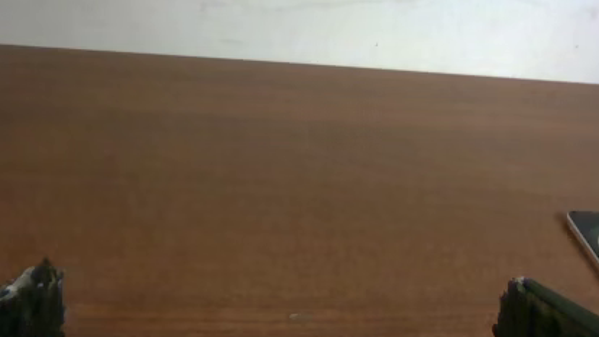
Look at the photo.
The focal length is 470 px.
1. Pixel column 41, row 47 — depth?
0.598 m.
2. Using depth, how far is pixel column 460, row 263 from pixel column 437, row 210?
0.059 m.
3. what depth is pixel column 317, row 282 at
0.323 m.
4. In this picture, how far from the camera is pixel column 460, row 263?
0.348 m.
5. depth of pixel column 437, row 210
0.396 m.
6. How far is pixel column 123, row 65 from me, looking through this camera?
0.571 m.
